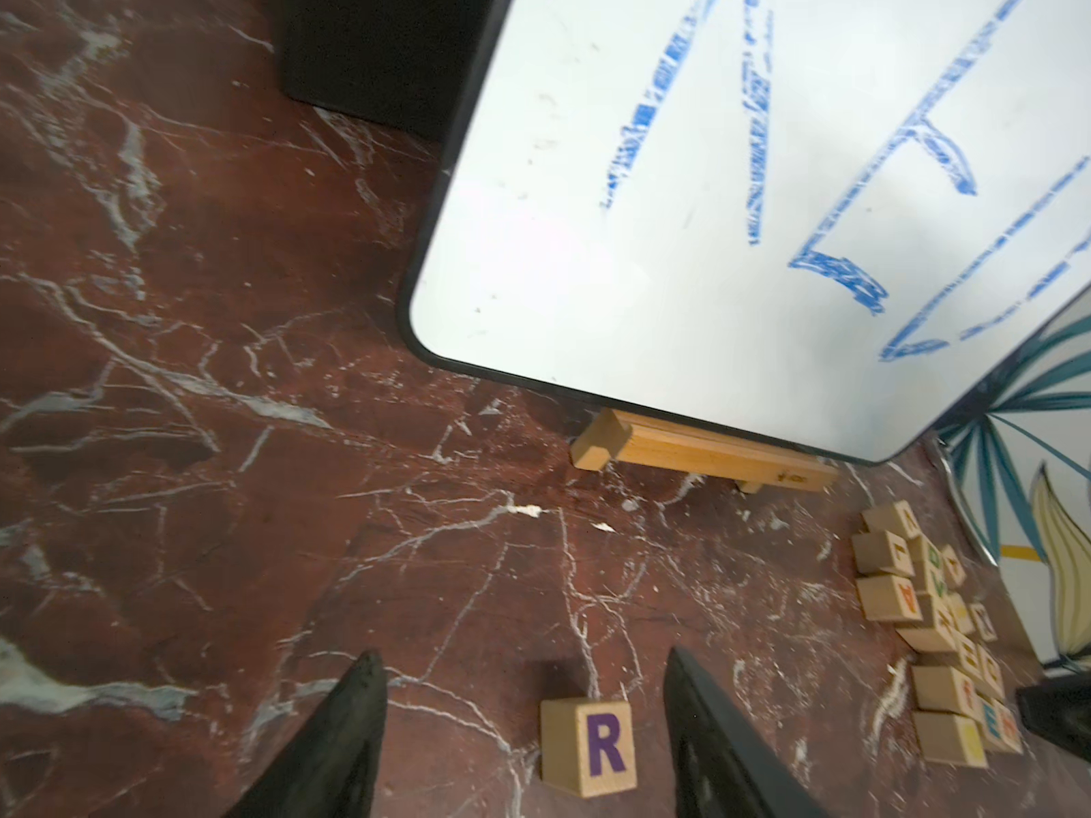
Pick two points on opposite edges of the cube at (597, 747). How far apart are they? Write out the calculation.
Actual span ≈ 4.0 cm
Edge pixels: (541, 749), (633, 746)
Apparent span = √((633 - 541)² + (749 - 746)²) = 92 px
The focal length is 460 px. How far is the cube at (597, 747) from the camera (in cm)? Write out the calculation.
Depth = focal length × actual span / apparent span = 460 × 4.0 / 92 = 20.0 cm
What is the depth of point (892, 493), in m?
0.499
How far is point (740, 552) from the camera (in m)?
0.329
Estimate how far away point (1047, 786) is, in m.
0.437
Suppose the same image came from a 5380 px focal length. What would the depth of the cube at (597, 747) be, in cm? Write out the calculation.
Depth = focal length × actual span / apparent span = 5380 × 4.0 / 92 = 233.9 cm
